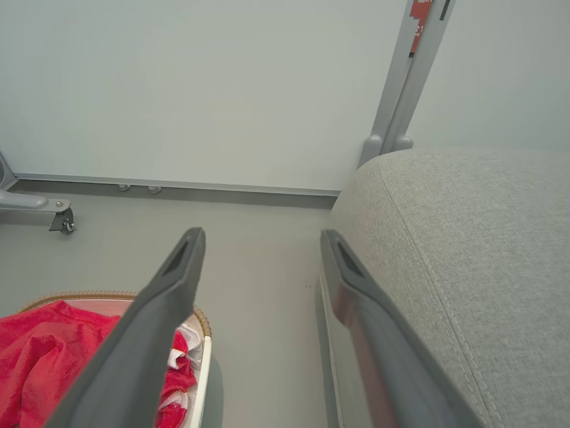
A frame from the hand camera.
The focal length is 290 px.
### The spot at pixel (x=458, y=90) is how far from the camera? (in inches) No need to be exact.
It's about 25 in away.

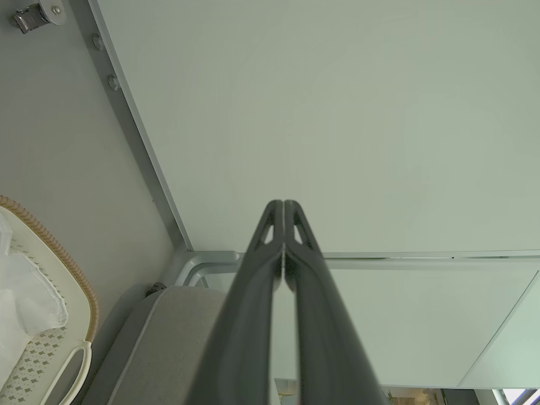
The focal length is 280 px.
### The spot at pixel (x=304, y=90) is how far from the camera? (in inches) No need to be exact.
It's about 23 in away.

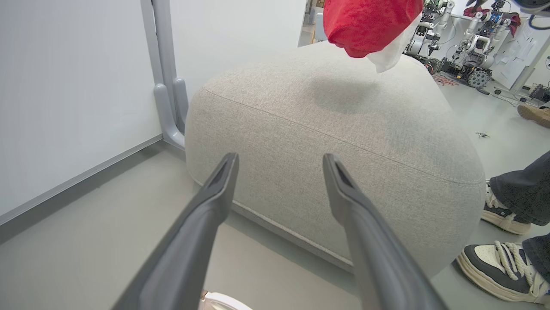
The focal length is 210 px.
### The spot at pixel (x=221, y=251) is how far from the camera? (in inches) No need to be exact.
It's about 19 in away.

